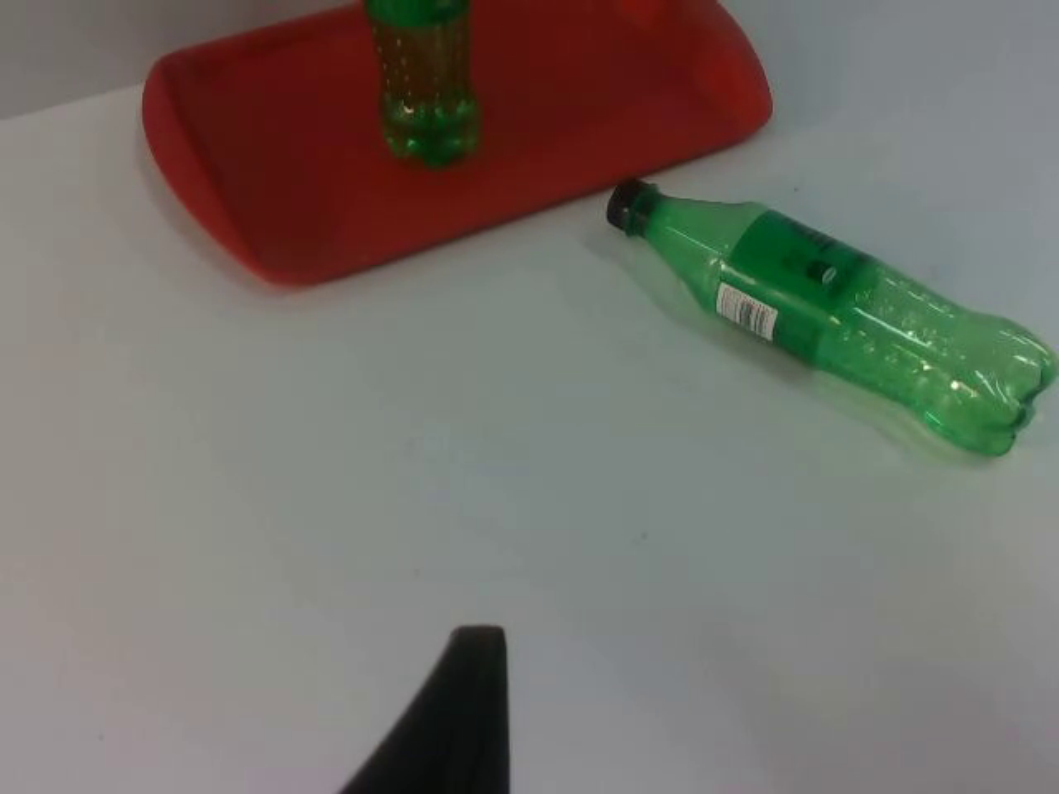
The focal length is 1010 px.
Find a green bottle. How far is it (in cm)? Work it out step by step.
Pixel: (814, 296)
Opposite edges: (799, 356), (853, 248)
Size in pixels = √((853 - 799)² + (356 - 248)²) = 121 px
True size ≈ 5.9 cm
Distance = focal length · true size / size in pixels = 1010 · 5.9 / 121 = 49.2 cm
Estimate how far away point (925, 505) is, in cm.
47.5
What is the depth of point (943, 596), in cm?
44.5
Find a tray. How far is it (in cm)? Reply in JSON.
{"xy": [601, 91], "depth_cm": 68.4}
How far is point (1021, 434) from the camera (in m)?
0.50
